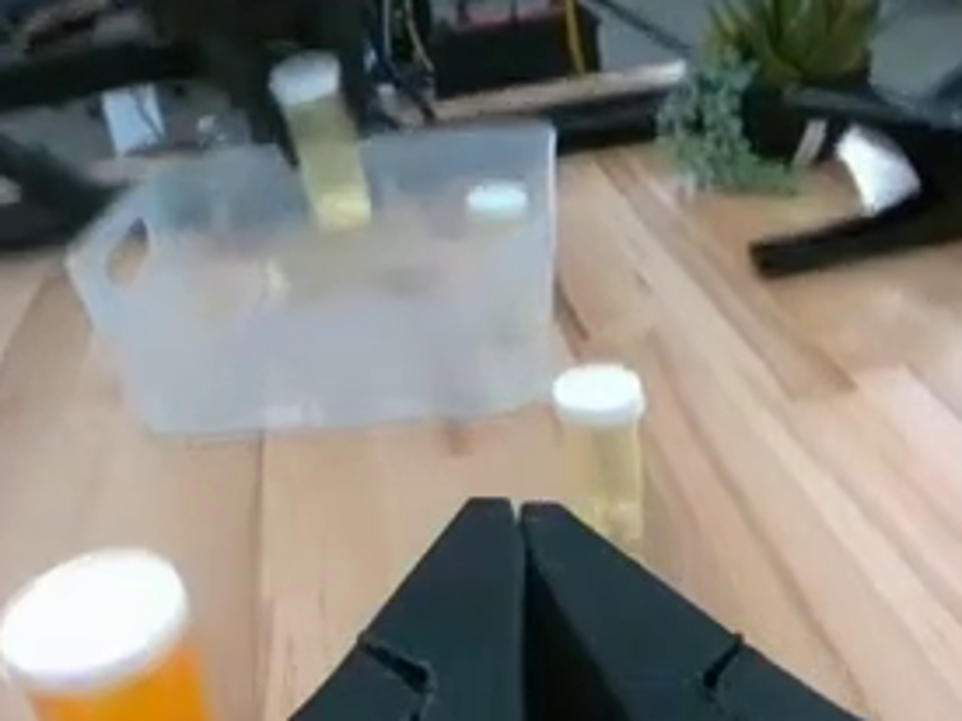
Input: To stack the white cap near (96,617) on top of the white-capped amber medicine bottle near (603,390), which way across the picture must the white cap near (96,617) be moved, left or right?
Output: right
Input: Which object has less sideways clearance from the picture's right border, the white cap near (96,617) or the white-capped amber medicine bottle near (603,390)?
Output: the white-capped amber medicine bottle
